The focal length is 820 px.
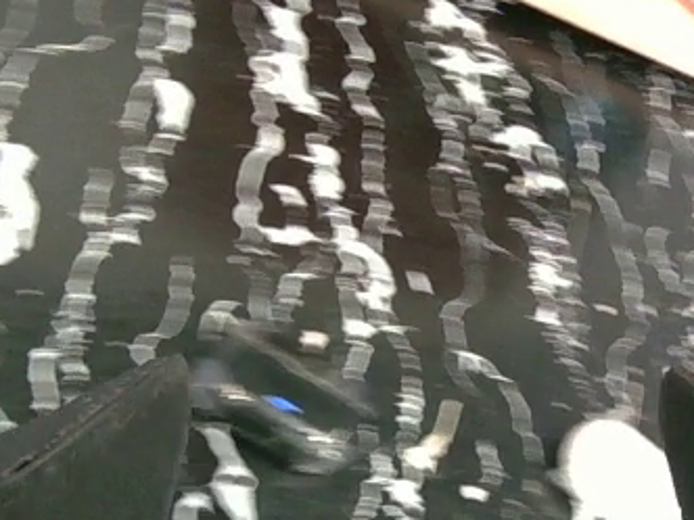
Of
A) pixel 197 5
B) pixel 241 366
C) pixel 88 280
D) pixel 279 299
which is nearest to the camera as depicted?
pixel 241 366

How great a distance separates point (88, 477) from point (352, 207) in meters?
0.271

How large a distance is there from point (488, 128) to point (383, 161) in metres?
0.071

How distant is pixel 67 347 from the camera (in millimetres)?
302

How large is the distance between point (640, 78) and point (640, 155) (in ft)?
0.210

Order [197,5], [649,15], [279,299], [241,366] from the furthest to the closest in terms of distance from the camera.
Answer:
[649,15] → [197,5] → [279,299] → [241,366]

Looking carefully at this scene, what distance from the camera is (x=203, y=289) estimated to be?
330mm

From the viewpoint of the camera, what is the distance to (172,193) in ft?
1.133

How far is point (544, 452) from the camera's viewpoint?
1.143 ft

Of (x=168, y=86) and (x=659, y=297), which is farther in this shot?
(x=659, y=297)

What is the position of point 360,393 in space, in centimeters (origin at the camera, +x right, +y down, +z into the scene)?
(0.6, 5.4, 33.2)

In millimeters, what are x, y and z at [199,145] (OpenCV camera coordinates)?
(-62, -49, 360)

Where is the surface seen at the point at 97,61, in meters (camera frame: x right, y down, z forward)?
(-0.106, -0.085, 0.362)

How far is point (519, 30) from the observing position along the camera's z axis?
0.474 metres

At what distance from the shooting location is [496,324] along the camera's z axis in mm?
370

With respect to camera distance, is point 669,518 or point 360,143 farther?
point 360,143

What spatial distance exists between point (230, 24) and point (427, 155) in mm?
113

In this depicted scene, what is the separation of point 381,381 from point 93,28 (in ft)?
0.651

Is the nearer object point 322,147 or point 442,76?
point 322,147

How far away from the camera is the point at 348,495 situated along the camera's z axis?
31.0 centimetres

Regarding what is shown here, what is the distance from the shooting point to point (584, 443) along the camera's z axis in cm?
34.7

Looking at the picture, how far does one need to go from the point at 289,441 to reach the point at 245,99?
0.544ft

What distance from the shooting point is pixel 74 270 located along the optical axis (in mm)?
316
